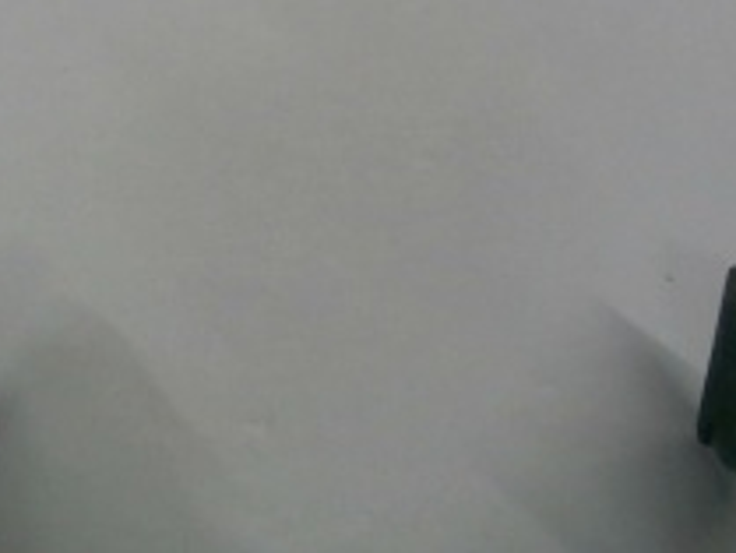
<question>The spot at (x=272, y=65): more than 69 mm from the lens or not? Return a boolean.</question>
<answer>True</answer>
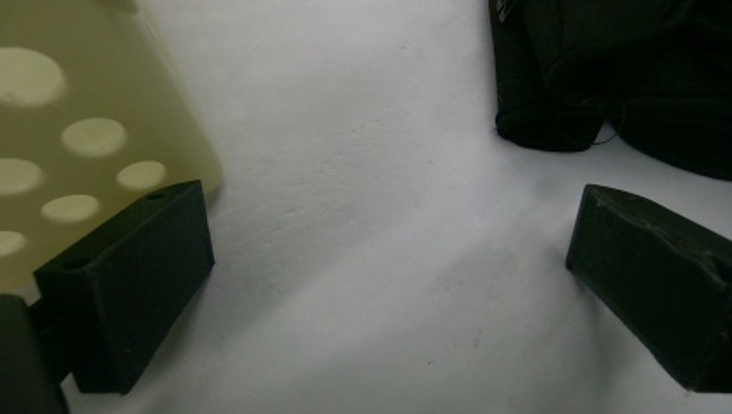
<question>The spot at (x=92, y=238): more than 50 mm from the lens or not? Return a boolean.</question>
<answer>True</answer>
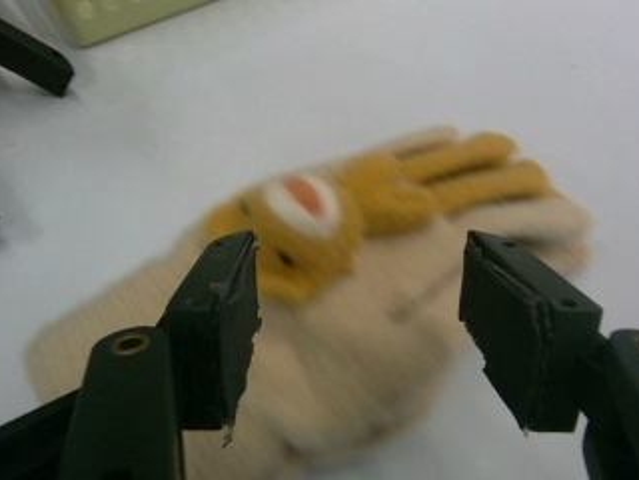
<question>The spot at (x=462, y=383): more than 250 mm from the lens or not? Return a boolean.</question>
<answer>False</answer>
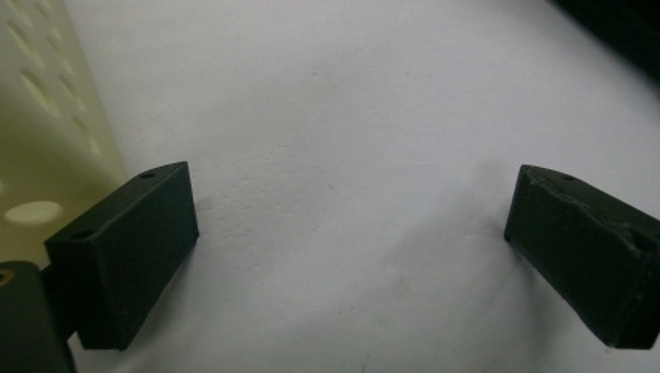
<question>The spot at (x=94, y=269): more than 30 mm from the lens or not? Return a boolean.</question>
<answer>True</answer>
